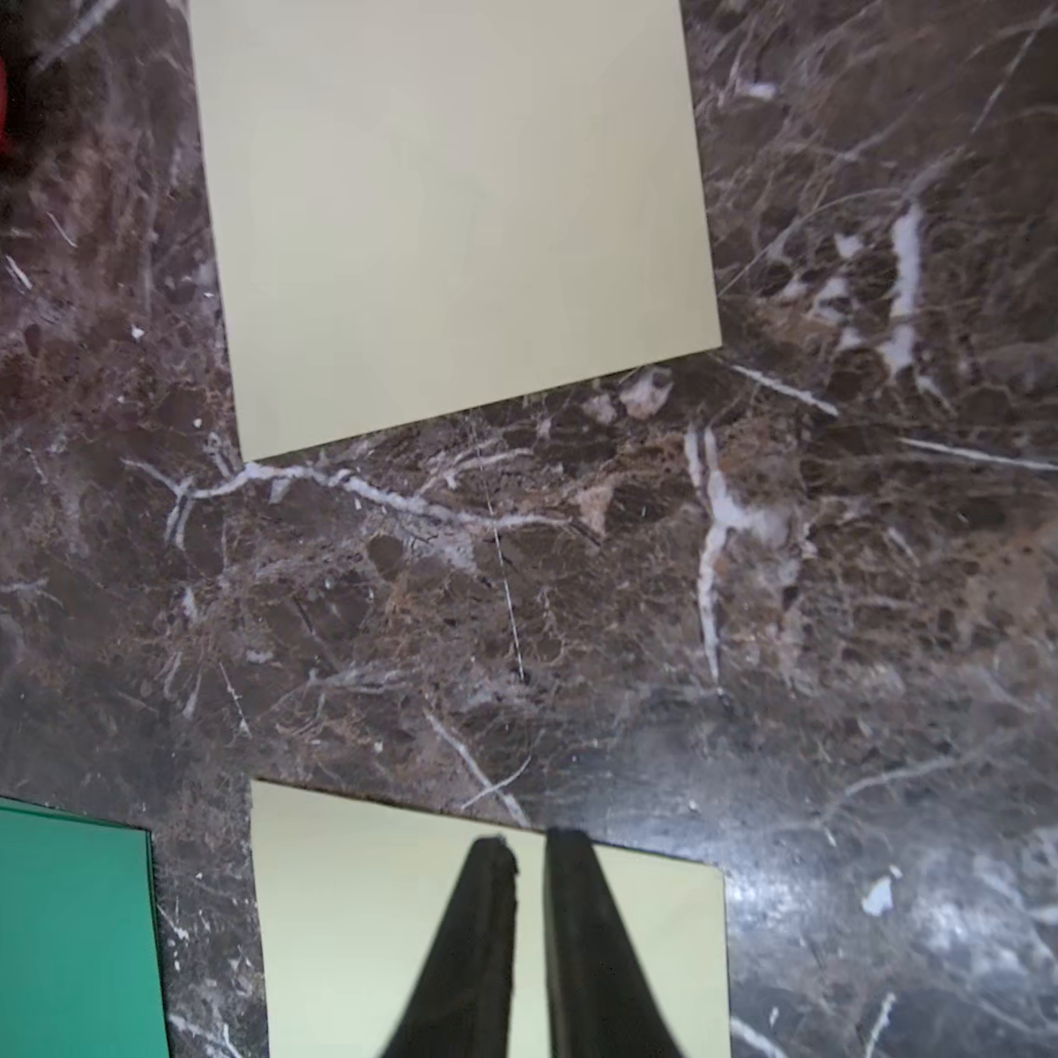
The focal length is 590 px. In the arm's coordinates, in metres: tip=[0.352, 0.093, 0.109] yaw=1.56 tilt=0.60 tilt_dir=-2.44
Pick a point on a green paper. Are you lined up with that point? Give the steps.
Green paper: at (58, 897)
Spot straight below the gripper: (659, 692)
Offset right in the picture ≈ -0.328 m
Offset up in the picture ≈ -0.147 m
Picture right, in the arm's axes = (cos(yaw), sin(yaw)) = (cos(1.56), sin(1.56)) = (0.011, 1.000)
Picture up, in the arm's axes = (-sin(yaw), cos(yaw)) = (-1.000, 0.011)
Move = offset right × picture right + offset up × picture up = -0.328 × (0.011, 1.000) + (-0.147) × (-1.000, 0.011) = (0.143, -0.330) m
Target = tip + move = (0.352, 0.093) + (0.143, -0.330) = (0.495, -0.237) m
Length of the move = √(0.143² + (-0.330)²) = 0.360 m
Lined up (within 0.02 m)? 0.360 ≥ 0.02, so no
